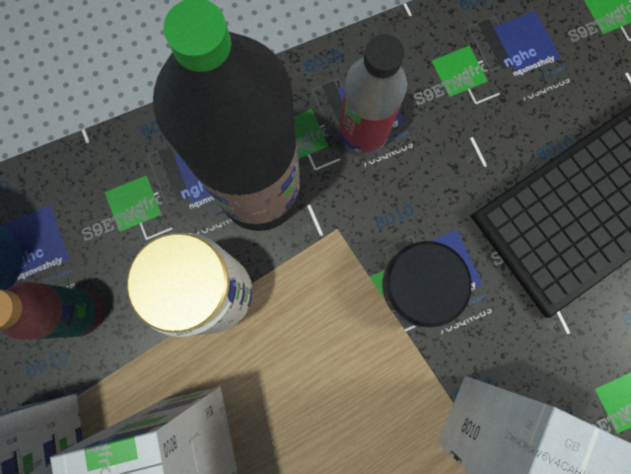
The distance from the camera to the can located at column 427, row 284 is 50.1 centimeters.
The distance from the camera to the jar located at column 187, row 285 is 38.8 centimeters.
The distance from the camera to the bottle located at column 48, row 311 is 42.5 centimeters.
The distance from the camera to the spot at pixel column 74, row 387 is 51.8 centimeters.
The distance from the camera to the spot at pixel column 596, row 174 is 54.1 centimeters.
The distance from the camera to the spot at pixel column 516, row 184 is 54.4 centimeters.
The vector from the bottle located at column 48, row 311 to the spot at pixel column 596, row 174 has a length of 54.5 centimeters.
